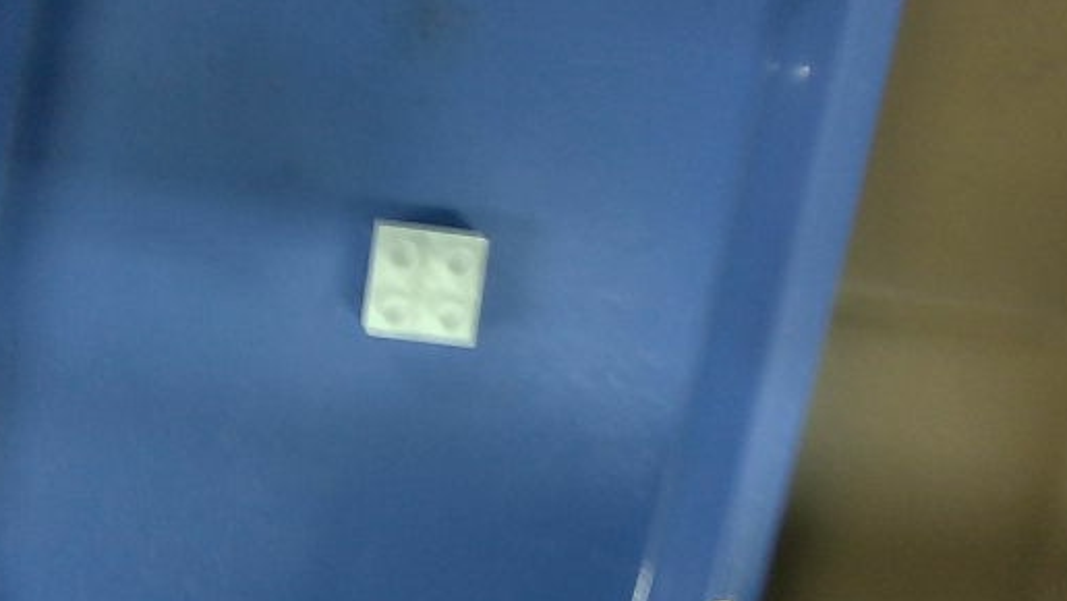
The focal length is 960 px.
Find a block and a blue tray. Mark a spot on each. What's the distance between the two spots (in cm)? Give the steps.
Block: pixel (427, 268), depth ~ 27.5 cm
Blue tray: pixel (202, 44), depth ~ 28.4 cm
Offset across the image ~ 9.4 cm
Depth offset = 28.4 - 27.5 = 0.9 cm
Distance = sqrt(offset across the image**2 + depth offset**2) = sqrt(9.4**2 + 0.9**2) = 9.4 cm
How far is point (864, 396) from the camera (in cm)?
31.0
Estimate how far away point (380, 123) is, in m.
0.290
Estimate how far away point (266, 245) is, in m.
0.291
